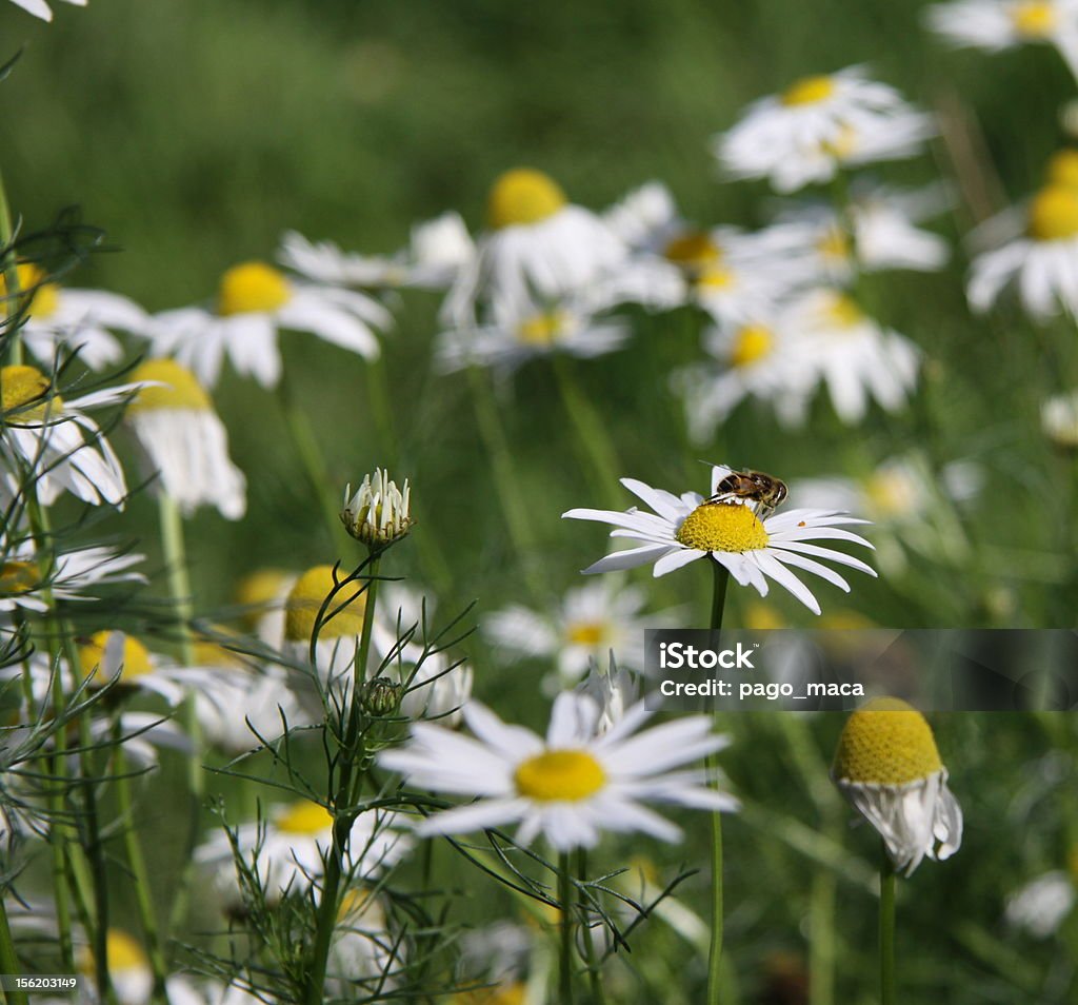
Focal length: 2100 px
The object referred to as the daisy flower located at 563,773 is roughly 0.041 metres long.
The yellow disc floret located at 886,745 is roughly 0.012 metres across.
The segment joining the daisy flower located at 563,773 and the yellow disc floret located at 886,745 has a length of 0.046 metres.
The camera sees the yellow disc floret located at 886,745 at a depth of 0.260 metres.
